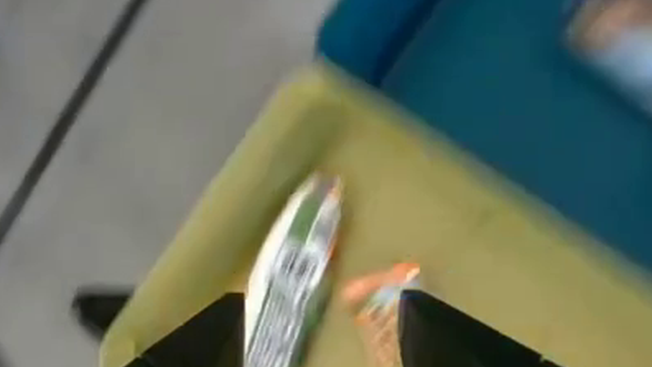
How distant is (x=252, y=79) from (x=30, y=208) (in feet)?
2.85

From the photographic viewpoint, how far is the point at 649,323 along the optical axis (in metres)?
0.23

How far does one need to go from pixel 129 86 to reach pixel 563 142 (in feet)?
5.02

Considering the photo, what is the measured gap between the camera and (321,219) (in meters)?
0.28

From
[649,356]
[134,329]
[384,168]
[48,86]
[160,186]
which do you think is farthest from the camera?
[48,86]

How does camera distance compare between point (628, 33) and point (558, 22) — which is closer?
point (628, 33)

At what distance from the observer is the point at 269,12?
1.45 m

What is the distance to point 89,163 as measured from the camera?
5.161ft

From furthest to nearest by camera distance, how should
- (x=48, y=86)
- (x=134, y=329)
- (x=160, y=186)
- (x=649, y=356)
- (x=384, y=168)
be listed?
(x=48, y=86) > (x=160, y=186) > (x=384, y=168) > (x=134, y=329) > (x=649, y=356)

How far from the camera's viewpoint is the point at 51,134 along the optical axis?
167.0 cm

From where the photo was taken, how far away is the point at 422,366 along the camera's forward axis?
0.331 ft

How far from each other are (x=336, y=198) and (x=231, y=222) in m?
0.06

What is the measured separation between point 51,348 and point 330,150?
151.4 cm

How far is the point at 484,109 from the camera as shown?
0.27 meters

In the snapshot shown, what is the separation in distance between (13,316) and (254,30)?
114.7 cm

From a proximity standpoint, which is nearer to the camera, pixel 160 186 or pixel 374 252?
pixel 374 252

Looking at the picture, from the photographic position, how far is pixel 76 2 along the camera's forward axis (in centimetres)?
177.9

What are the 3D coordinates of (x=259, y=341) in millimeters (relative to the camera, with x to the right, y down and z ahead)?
(-33, 78, 257)

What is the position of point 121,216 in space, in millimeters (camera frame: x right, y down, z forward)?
(-592, 94, 1478)

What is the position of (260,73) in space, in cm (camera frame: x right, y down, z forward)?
(-17.4, -28.6, 141.2)

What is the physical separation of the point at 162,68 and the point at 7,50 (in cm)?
77.5

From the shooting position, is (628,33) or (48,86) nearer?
(628,33)

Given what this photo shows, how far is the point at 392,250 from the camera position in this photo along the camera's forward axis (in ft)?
0.89
